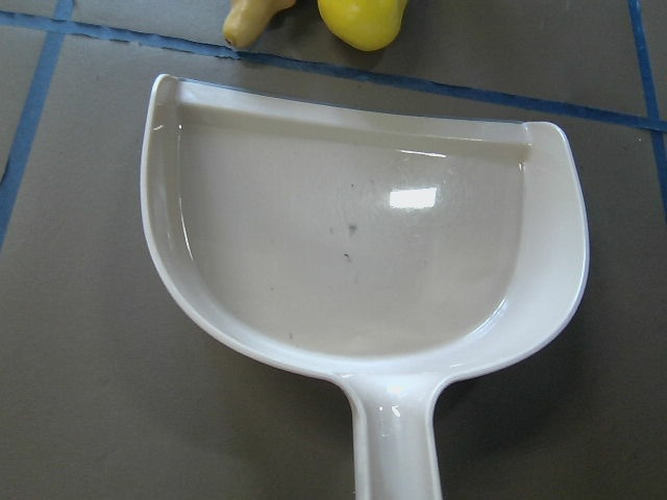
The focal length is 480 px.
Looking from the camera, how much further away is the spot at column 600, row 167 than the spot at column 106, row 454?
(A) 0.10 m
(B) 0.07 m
(A)
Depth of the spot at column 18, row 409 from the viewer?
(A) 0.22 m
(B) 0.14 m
(A)
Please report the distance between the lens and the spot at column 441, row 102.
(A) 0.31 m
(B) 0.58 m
(A)
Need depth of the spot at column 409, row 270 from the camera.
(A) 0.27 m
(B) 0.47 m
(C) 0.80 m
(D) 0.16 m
(A)
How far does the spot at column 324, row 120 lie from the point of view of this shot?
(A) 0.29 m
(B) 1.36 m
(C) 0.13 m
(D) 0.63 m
(A)
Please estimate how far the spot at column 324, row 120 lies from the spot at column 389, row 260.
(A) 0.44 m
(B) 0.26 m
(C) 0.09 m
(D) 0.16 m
(C)
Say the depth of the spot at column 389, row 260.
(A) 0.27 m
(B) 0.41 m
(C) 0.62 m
(A)
